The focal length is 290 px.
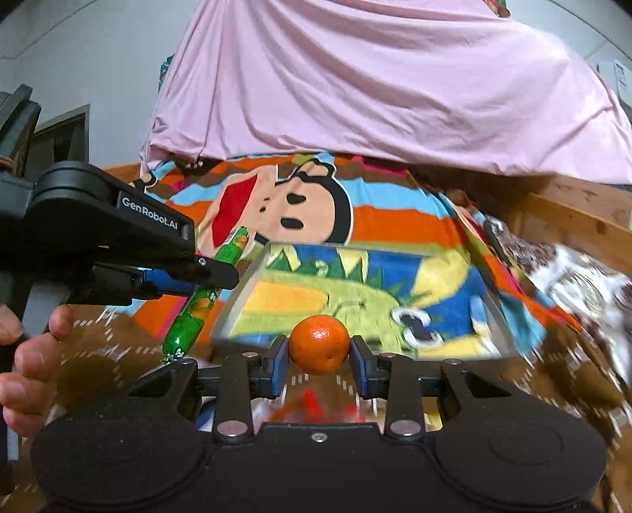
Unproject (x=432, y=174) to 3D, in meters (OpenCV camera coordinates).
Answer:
(0.297, -0.258, 0.714)

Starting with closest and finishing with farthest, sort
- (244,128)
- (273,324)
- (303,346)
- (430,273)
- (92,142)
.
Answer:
(303,346) < (273,324) < (430,273) < (244,128) < (92,142)

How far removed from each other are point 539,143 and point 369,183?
45.6cm

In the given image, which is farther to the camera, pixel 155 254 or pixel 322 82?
pixel 322 82

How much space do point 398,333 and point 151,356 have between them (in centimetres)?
29.8

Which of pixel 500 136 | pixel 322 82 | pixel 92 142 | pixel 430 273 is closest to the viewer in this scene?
pixel 430 273

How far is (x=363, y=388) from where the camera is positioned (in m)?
0.097

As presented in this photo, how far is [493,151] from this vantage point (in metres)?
0.591

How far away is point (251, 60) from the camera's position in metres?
0.763

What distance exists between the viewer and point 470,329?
0.358 metres

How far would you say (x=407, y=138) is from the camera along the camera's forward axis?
25.85 inches

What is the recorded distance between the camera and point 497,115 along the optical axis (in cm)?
54.7

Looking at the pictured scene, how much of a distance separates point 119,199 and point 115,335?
0.883ft

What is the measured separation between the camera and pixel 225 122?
0.803 metres

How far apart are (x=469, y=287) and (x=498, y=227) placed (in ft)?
0.981

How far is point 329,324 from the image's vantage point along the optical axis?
13.3cm

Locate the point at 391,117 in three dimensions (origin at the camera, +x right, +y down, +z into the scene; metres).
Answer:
(0.179, -0.389, 0.658)

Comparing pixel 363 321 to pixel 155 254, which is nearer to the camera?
pixel 155 254

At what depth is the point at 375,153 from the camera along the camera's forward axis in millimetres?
686

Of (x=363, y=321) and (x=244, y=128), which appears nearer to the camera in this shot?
(x=363, y=321)

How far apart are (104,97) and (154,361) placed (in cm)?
143.0

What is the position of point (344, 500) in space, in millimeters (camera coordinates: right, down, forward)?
(4, 37, 37)

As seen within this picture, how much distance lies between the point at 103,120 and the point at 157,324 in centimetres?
132.4
